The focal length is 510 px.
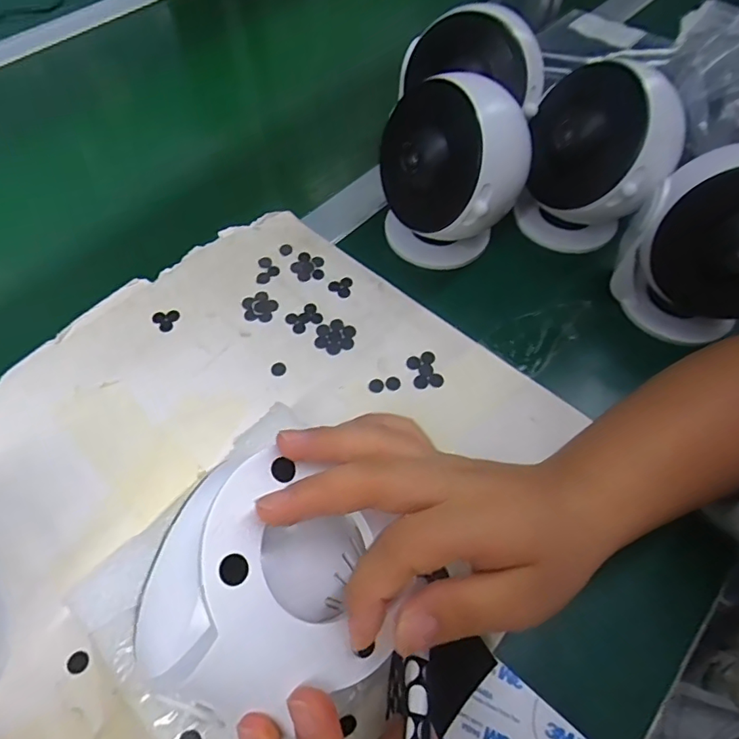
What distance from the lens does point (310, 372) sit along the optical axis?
0.36 m

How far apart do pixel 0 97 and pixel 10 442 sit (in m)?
1.00

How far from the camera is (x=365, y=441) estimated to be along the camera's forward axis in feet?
0.66

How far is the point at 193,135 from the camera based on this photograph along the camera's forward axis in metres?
1.10

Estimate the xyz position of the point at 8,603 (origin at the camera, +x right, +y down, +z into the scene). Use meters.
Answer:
(-0.198, 0.128, 0.280)

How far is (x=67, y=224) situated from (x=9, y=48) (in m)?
0.60

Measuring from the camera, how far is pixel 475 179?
0.33 meters

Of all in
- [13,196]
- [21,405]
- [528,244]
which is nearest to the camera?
[21,405]

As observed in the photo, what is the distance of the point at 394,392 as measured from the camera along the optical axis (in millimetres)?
353

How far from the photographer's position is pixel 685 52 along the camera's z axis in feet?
1.41

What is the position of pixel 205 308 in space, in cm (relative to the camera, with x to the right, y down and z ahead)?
(-12.4, -4.6, 38.5)

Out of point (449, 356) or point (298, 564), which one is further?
point (449, 356)

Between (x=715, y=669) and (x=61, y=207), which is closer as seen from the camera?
(x=715, y=669)

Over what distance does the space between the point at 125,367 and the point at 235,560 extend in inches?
9.12

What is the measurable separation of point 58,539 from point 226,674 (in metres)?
0.19

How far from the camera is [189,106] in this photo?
106.3 cm

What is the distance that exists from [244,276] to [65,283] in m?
1.01

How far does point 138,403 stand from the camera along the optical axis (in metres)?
0.34

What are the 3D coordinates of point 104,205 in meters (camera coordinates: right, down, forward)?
(-0.597, -0.370, 1.153)

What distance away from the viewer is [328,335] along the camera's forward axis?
14.75 inches

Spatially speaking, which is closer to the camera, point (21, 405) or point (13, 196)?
point (21, 405)

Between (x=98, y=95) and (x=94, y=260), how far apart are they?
13.85 inches

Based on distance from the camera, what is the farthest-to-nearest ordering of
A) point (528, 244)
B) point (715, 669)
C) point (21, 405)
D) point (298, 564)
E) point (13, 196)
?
point (13, 196), point (528, 244), point (21, 405), point (715, 669), point (298, 564)
